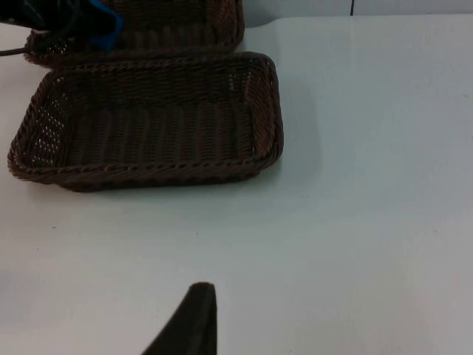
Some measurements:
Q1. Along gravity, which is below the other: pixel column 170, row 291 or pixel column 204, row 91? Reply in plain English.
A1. Of pixel column 170, row 291 and pixel column 204, row 91, pixel column 170, row 291 is lower.

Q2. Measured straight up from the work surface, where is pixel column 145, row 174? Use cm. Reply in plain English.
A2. Measured up from the work surface, pixel column 145, row 174 is at 5.3 centimetres.

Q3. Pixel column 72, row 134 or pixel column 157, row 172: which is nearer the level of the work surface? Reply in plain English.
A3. Of pixel column 72, row 134 and pixel column 157, row 172, pixel column 72, row 134 is lower.

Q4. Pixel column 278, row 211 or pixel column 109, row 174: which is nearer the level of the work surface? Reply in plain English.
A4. The one that's lower is pixel column 278, row 211.

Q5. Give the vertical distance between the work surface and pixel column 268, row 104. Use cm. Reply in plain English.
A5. Measured up from the work surface, pixel column 268, row 104 is at 5.8 centimetres.

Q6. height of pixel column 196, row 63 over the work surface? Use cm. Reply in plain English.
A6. Measured up from the work surface, pixel column 196, row 63 is at 6.2 centimetres.

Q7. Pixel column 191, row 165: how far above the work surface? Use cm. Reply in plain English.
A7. Pixel column 191, row 165 is 5.9 centimetres above the work surface.

